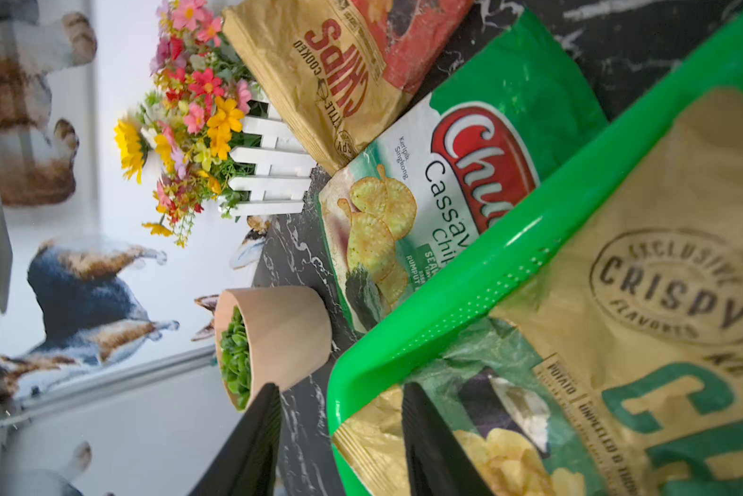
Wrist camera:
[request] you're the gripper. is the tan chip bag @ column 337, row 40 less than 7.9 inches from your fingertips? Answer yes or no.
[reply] No.
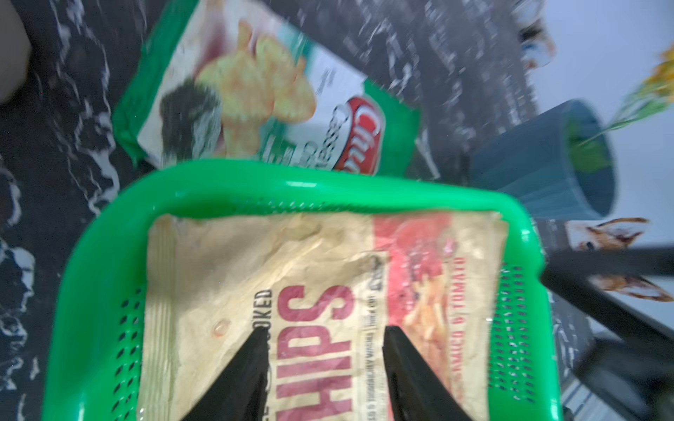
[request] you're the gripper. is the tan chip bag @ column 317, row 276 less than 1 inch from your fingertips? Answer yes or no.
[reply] No.
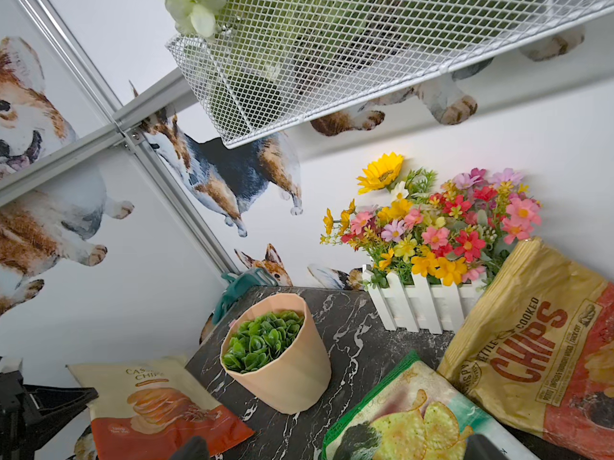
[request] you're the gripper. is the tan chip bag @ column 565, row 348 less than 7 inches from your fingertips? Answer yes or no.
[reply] No.
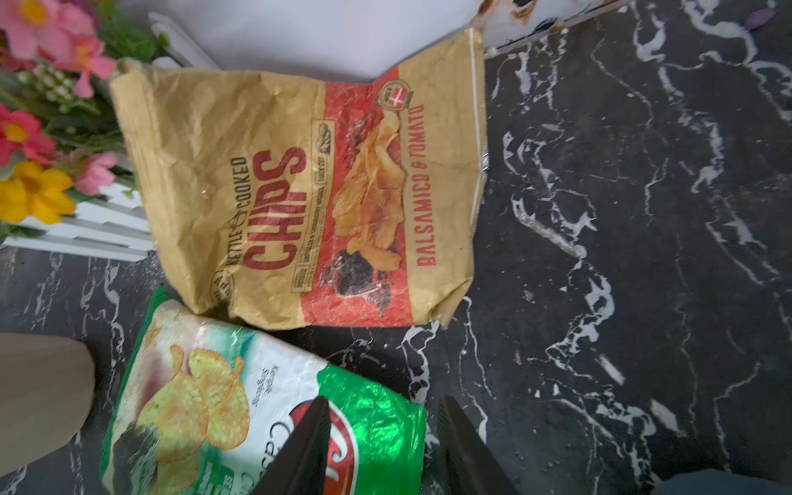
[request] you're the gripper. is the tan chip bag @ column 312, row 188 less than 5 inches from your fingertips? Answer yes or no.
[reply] No.
